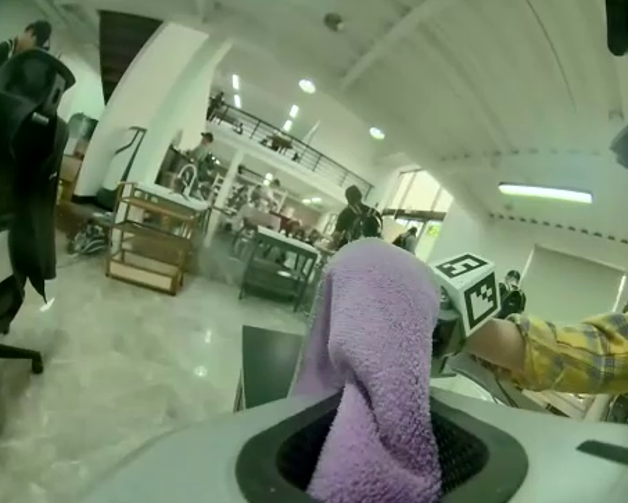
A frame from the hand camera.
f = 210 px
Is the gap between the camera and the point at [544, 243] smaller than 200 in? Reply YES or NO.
YES.
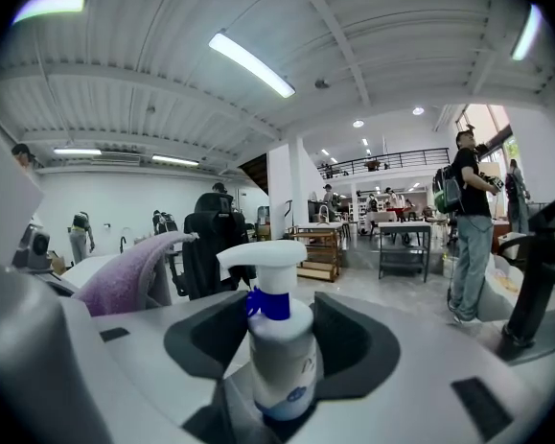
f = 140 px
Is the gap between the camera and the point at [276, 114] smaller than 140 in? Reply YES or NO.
YES.
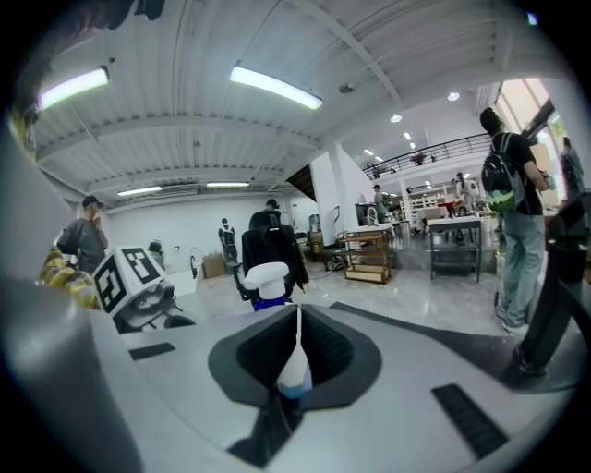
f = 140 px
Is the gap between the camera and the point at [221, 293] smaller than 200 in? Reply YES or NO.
YES.
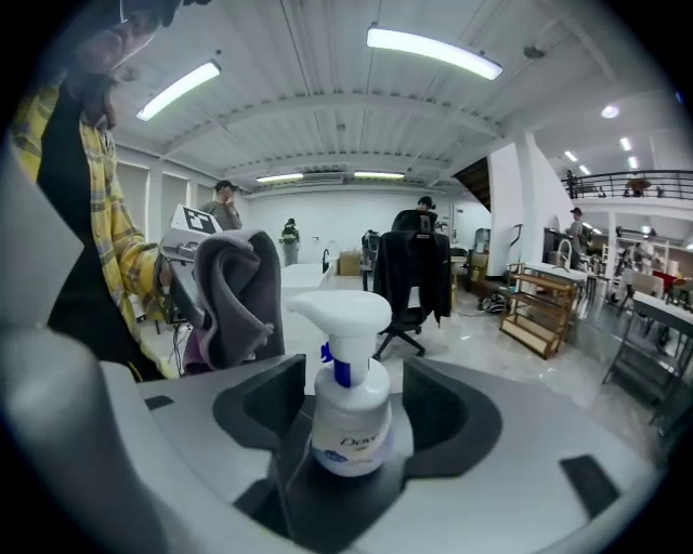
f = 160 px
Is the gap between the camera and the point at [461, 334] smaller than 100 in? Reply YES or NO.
YES.
